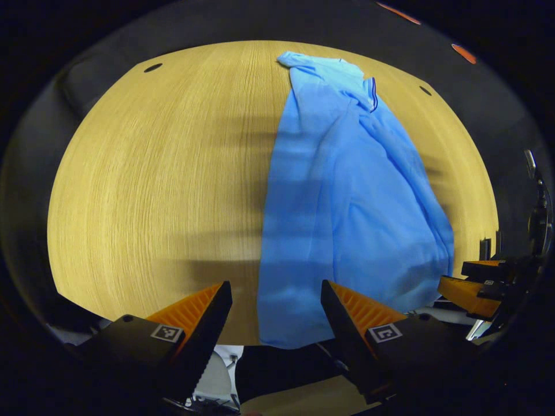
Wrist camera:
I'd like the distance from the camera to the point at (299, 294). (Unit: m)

0.175 m.

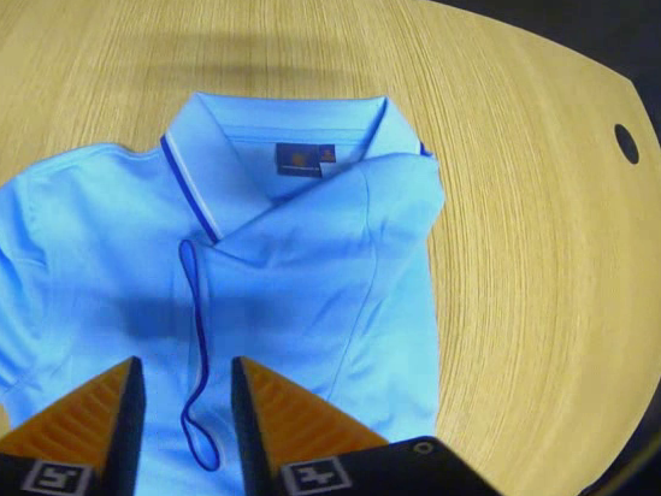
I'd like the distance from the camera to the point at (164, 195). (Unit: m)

0.210 m.

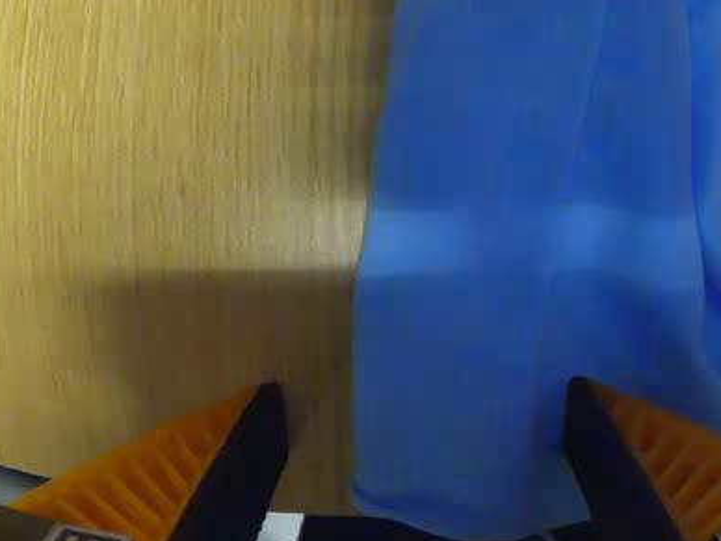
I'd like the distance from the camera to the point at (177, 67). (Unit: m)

0.140 m.

